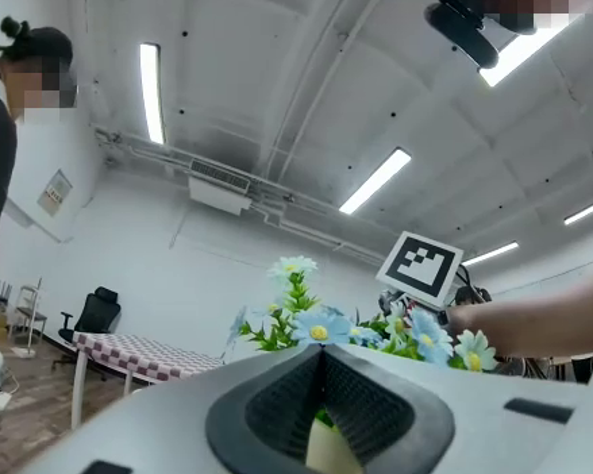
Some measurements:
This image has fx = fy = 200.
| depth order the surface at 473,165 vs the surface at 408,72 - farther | The surface at 473,165 |
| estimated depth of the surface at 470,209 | 3.15 m |
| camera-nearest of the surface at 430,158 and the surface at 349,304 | The surface at 430,158 |
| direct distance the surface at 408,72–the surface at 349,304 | 3.61 m |
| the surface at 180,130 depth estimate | 2.70 m |
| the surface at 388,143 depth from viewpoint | 2.53 m |
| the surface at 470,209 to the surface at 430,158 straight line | 1.69 m |
